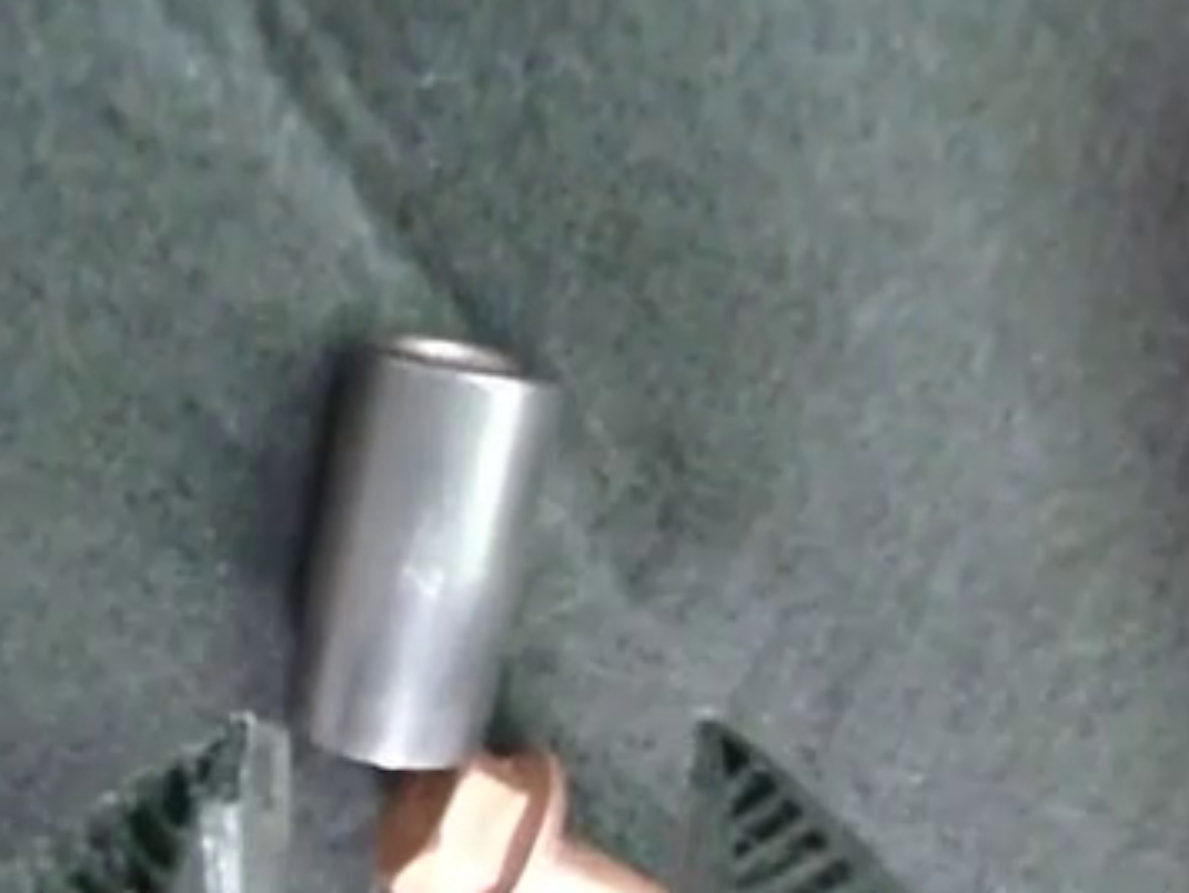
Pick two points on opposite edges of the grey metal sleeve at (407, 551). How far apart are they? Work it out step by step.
Physical span ≈ 2.0 cm
Opposite edges: (314, 530), (519, 577)
Apparent span = √((519 − 314)² + (577 − 530)²) = 210 px
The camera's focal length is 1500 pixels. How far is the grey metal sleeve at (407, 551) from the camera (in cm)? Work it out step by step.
Depth = focal length × physical span / apparent span = 1500 × 2.0 / 210 = 14.3 cm
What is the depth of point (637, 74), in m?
0.141
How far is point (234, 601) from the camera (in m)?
0.152
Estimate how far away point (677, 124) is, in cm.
14.2
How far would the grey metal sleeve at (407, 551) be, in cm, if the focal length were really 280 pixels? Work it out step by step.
Depth = focal length × physical span / apparent span = 280 × 2.0 / 210 = 2.7 cm
